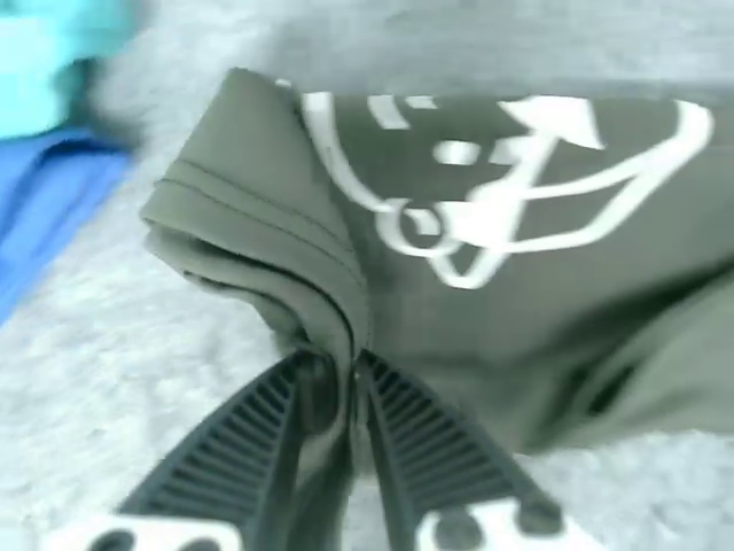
[request] depth from camera for the green shirt @ (551, 287)
Answer in cm. A rough figure will do.
[reply] 19cm
[request] What distance separates pixel (587, 515) from the camera? Answer in cm. A rough figure will do.
[reply] 23cm
[request] how far the green shirt @ (551, 287) from pixel (165, 153)
Answer in cm. A rough figure will do.
[reply] 15cm
